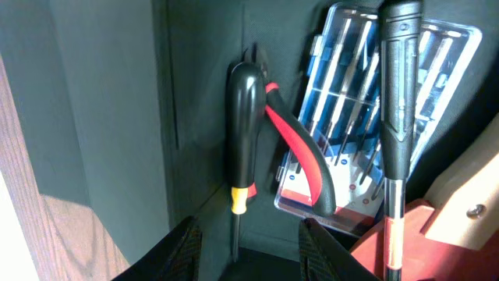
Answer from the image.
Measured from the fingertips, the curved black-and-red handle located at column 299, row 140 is 2.4 in away.
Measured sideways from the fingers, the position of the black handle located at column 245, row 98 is 0.1 in left.
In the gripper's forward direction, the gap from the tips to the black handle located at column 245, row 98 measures 2.7 in.
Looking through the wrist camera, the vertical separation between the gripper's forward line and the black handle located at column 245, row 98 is 1.2 in up.
